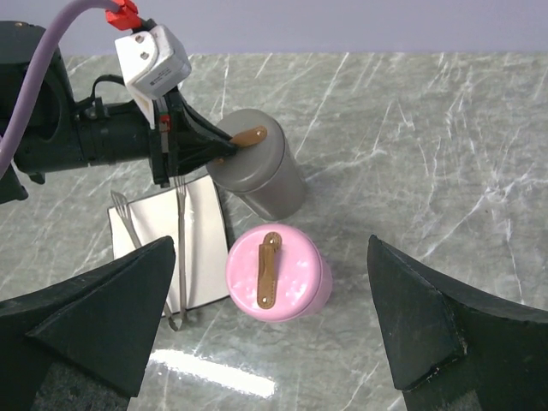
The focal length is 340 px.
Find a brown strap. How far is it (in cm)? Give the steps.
Pixel: (267, 280)
Endpoints: (263, 308), (271, 232)
Span in pixels = √((271 - 263)² + (308 - 232)²) = 76 px
True span ≈ 8.2 cm
Distance = focal length · true span / span in pixels = 340 · 8.2 / 76 = 36.7 cm
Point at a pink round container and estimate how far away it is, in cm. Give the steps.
Pixel: (305, 280)
Endpoints: (265, 224), (289, 319)
Span in pixels = √((289 - 265)² + (319 - 224)²) = 98 px
True span ≈ 10.6 cm
Distance = focal length · true span / span in pixels = 340 · 10.6 / 98 = 36.8 cm
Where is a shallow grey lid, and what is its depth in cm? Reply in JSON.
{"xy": [244, 171], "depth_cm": 40.5}
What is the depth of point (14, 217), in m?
0.703
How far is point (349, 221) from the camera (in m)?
0.526
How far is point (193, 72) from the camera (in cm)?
69.9
